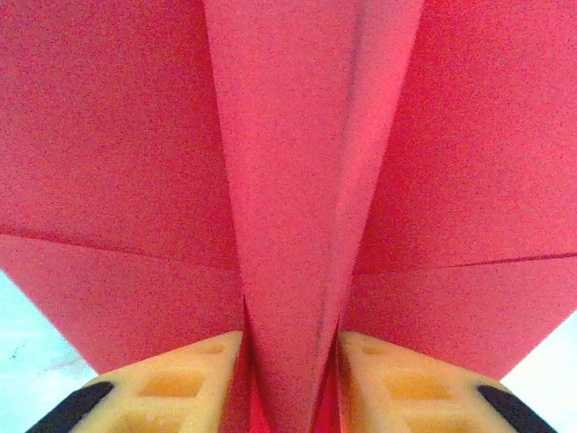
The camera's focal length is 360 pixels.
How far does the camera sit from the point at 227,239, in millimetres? Around 79 millimetres.
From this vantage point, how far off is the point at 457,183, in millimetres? Its depth is about 74 millimetres.
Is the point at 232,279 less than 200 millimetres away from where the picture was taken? yes
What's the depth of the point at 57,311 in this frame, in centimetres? I'd estimate 8.7 centimetres.
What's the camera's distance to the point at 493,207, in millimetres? 76 millimetres from the camera.
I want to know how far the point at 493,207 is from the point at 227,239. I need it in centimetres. It comes to 5.9 centimetres.
